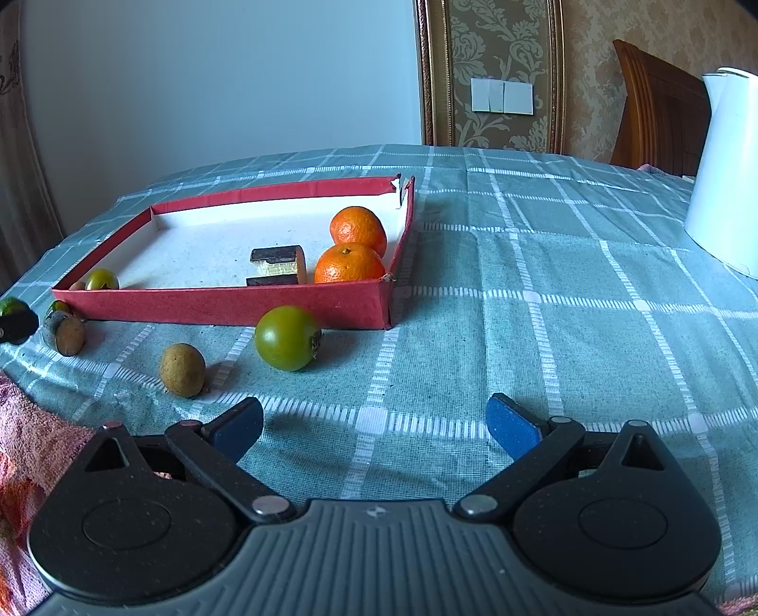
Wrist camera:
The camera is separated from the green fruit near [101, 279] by 237 millimetres.
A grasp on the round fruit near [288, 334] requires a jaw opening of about 34 millimetres.
